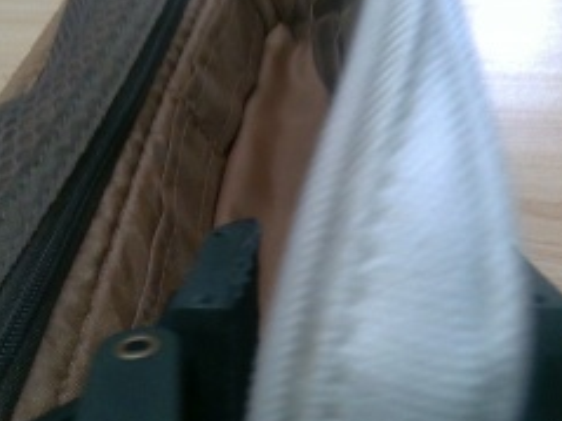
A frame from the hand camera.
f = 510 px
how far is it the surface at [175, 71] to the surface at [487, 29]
0.146 m
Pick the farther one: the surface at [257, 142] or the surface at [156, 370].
The surface at [257, 142]
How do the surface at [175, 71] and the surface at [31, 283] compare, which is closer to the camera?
The surface at [31, 283]
